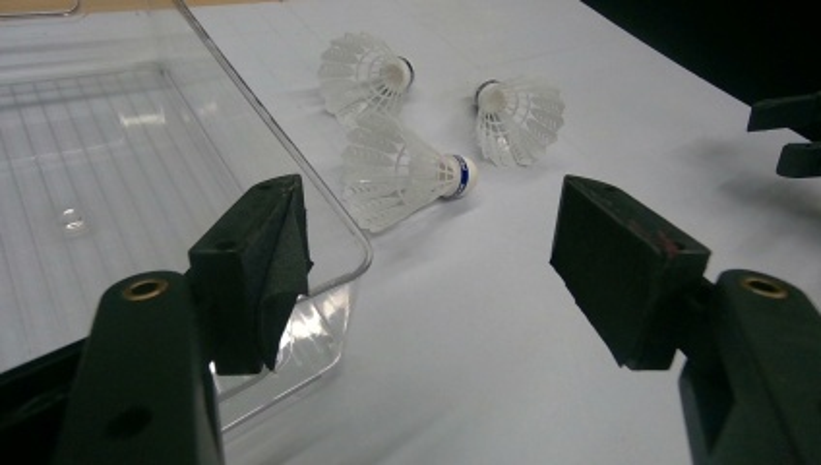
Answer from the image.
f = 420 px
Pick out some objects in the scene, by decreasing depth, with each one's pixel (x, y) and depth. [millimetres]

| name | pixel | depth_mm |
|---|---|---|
| white shuttlecock | [519, 119] | 309 |
| white shuttlecock | [359, 74] | 304 |
| clear plastic tray | [126, 134] | 241 |

